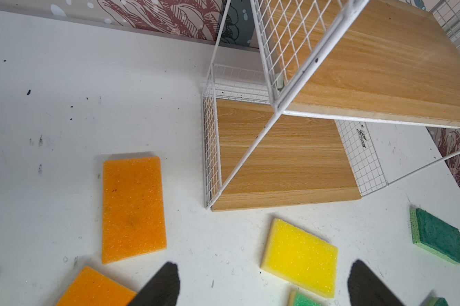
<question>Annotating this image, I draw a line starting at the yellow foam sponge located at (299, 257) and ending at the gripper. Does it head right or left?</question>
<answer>left</answer>
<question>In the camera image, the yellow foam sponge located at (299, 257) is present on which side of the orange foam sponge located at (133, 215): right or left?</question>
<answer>right</answer>
